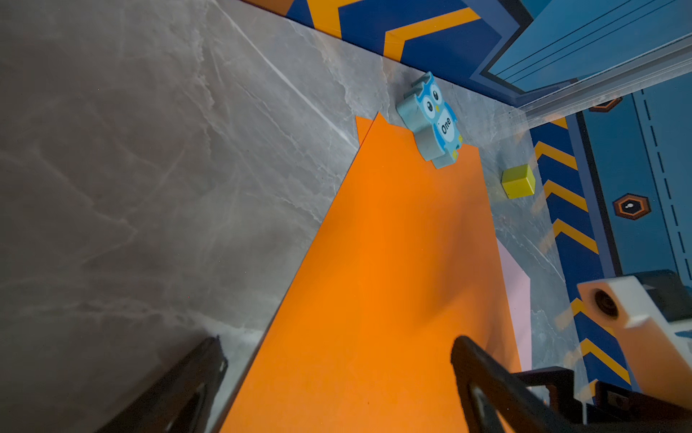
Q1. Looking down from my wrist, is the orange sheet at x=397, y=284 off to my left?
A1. No

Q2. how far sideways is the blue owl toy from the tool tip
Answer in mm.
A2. 70 millimeters right

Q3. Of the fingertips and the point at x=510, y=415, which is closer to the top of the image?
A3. The fingertips

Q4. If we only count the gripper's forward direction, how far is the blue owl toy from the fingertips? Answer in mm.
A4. ~149 millimeters

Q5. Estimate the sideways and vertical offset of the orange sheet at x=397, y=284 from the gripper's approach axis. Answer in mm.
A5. 42 millimeters right, 32 millimeters down

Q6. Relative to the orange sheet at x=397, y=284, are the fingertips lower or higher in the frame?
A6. Lower

